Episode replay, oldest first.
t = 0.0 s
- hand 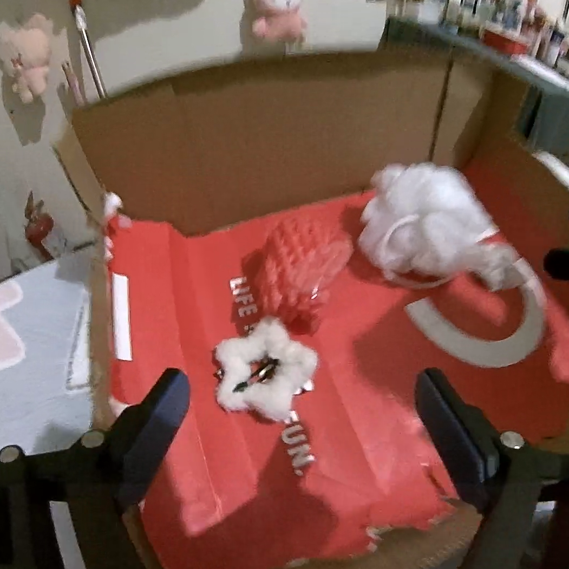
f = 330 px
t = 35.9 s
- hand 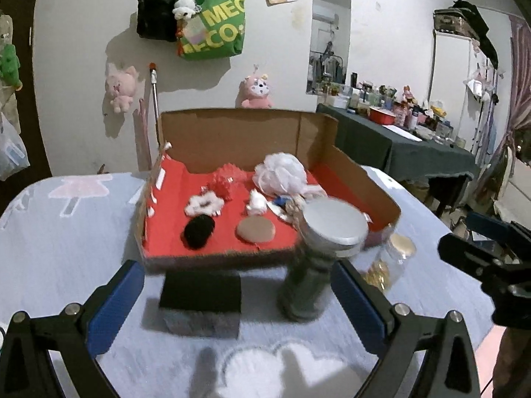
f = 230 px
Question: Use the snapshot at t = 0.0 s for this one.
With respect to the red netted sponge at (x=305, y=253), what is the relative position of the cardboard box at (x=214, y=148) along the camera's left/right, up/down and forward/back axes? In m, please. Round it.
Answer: left 0.06 m; up 0.08 m; forward 0.02 m

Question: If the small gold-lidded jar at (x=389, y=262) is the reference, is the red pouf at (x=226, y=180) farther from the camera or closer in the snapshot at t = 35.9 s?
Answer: farther

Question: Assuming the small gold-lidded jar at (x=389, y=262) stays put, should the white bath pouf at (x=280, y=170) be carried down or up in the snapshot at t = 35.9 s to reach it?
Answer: down

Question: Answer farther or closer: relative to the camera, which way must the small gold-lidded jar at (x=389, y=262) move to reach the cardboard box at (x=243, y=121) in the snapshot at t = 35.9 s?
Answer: farther

